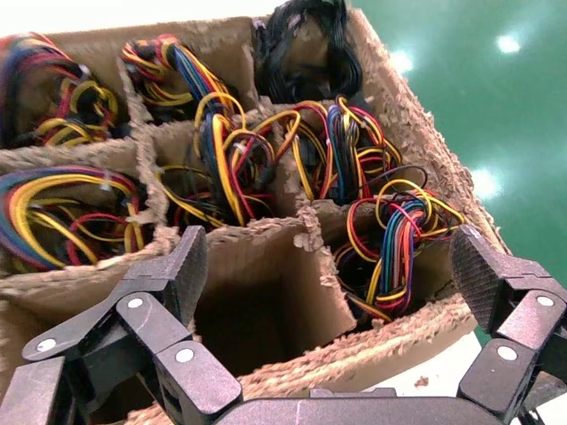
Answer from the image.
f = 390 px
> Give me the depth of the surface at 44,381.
0.079 metres.
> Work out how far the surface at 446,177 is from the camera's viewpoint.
0.262 metres.
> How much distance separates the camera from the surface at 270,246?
0.262 metres.
